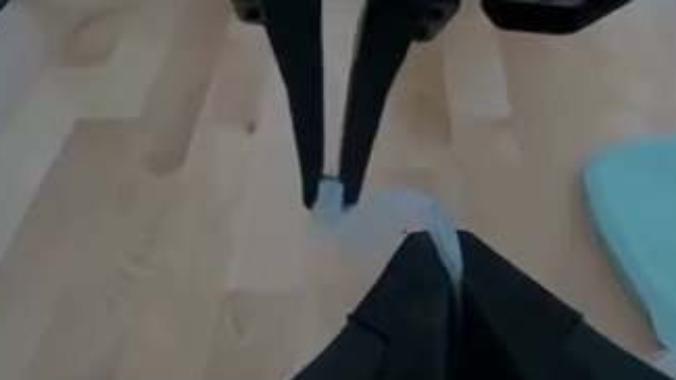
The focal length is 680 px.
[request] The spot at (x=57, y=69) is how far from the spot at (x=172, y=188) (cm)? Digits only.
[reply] 17.4
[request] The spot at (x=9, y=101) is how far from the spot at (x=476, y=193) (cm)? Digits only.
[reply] 33.8
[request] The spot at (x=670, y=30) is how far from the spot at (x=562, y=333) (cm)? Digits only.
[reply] 55.1
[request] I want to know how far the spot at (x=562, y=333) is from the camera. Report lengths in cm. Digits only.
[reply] 7.1
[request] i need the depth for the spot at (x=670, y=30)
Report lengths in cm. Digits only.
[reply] 53.7
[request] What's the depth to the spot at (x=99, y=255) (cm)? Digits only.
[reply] 39.0
